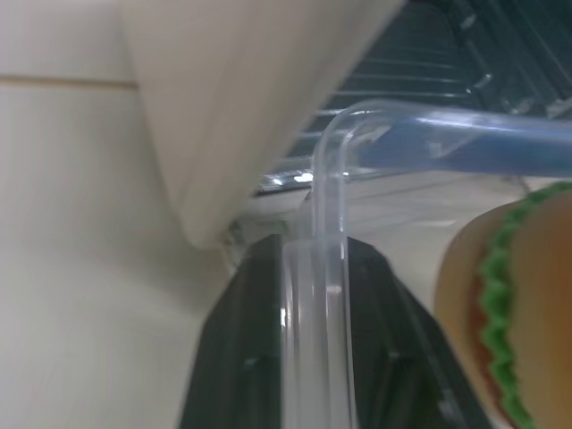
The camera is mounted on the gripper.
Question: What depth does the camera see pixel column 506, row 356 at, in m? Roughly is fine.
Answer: Roughly 0.10 meters

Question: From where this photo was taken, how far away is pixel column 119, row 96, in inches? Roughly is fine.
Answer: Roughly 7 inches

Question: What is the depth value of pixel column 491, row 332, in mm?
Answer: Roughly 104 millimeters

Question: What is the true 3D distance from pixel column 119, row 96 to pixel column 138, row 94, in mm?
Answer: Roughly 10 millimeters

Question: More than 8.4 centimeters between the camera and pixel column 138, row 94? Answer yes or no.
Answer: Yes

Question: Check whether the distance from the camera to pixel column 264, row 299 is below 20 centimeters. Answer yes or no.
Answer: Yes

